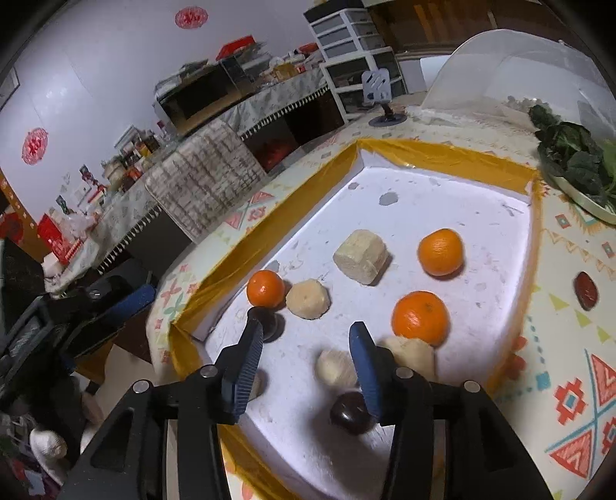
With the gripper fingers opening to 2 centimetres, is the rough beige chunk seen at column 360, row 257 narrow enough to fit between them? nope
Relative to the rough beige chunk seen at column 360, row 257, how far left/right, up/down and forward/back is the tangerine seen at column 420, row 315, using the camera's directions? [cm] No need to be exact. right 2 centimetres, down 3 centimetres and back 5 centimetres
